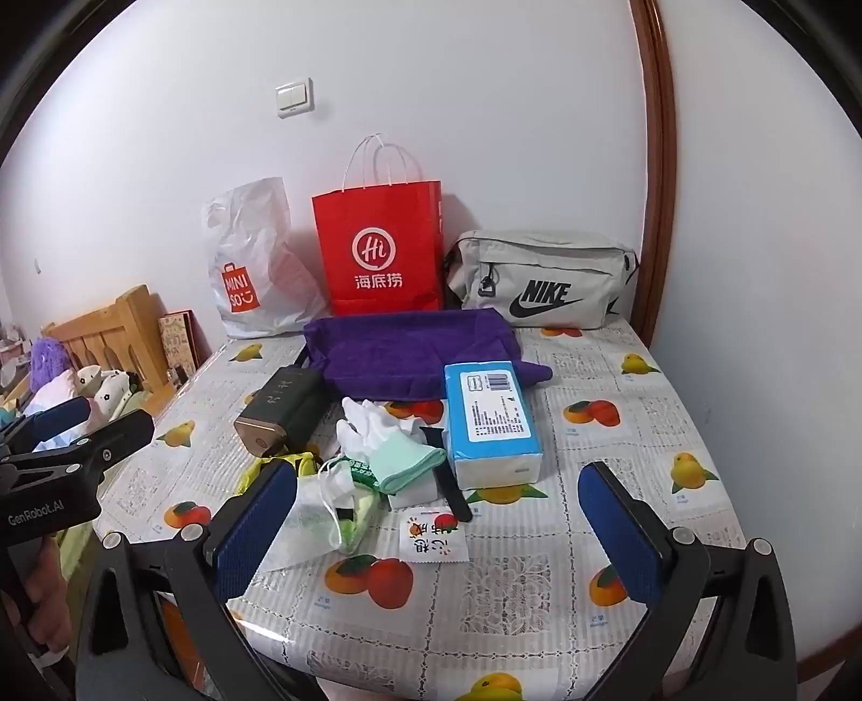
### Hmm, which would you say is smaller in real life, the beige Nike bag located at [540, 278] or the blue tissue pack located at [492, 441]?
The blue tissue pack

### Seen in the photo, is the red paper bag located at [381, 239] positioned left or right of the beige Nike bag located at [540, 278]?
Left

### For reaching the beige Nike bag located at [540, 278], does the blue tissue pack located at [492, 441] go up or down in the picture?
Up

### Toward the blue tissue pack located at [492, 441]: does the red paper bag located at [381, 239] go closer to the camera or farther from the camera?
Closer

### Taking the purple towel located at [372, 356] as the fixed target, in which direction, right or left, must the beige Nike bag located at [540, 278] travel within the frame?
Left

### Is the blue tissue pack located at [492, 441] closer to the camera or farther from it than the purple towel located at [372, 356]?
Closer

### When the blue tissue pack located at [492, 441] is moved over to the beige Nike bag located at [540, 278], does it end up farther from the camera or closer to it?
Farther

